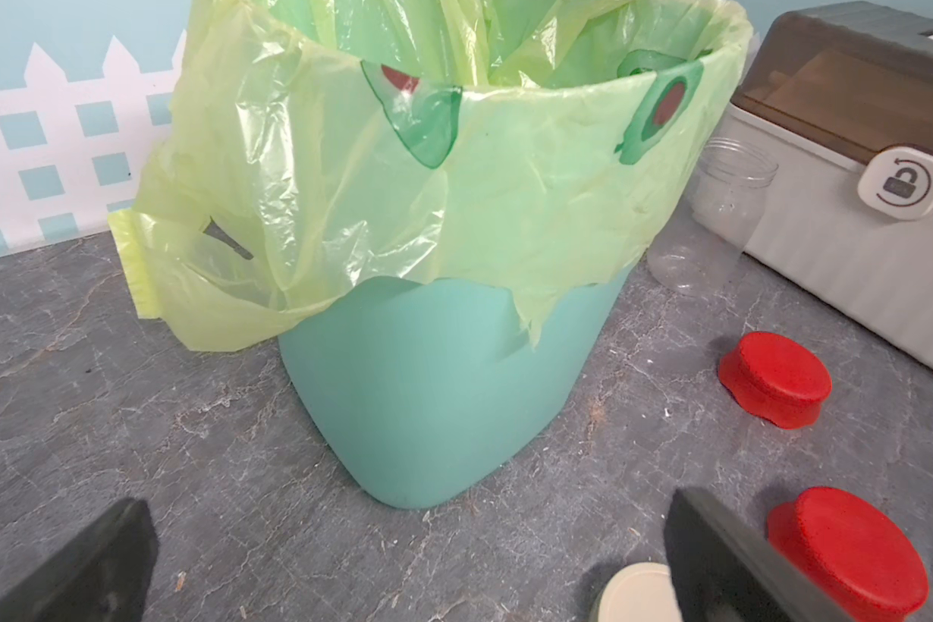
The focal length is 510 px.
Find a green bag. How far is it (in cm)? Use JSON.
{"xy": [446, 108], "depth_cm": 13.8}
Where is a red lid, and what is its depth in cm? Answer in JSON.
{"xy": [856, 545], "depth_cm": 28.8}
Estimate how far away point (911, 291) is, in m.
0.43
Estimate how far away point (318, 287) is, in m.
0.16
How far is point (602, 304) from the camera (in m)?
0.26
